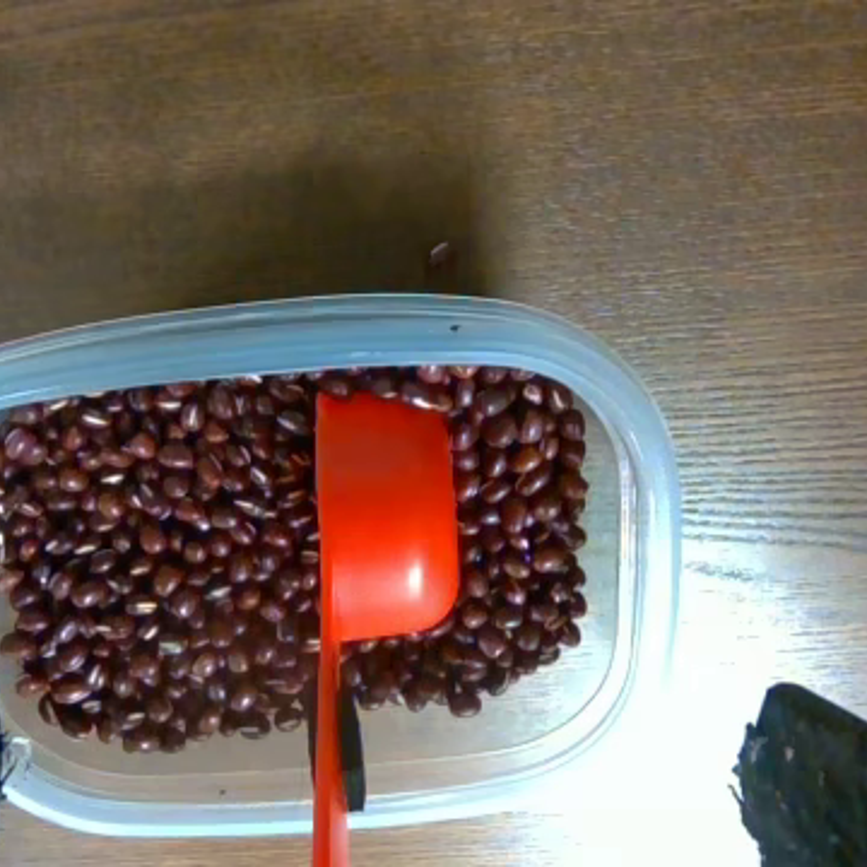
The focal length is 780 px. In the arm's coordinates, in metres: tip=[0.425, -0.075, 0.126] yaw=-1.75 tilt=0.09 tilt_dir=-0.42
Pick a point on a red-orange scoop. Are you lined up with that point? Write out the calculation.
Red-orange scoop: pixel (381, 441)
Where the gripper would land: (377, 491)
Error right in the picture ≈ 0.001 m
Error up in the picture ≈ 0.008 m
Picture right, in the arm's axes = (cos(yaw), sin(yaw)) = (cos(-1.75), sin(-1.75)) = (-0.178, -0.984)
Picture up, in the arm's axes = (-sin(yaw), cos(yaw)) = (0.984, -0.178)
Move = error right × picture right + error up × picture up = 0.001 × (-0.178, -0.984) + 0.008 × (0.984, -0.178) = (0.008, -0.002) m
Target = tip + move = (0.425, -0.075) + (0.008, -0.002) = (0.433, -0.077) m
Length of the move = √(0.008² + (-0.002)²) = 0.008 m
Lined up (within 0.02 m)? 0.008 < 0.02, so yes
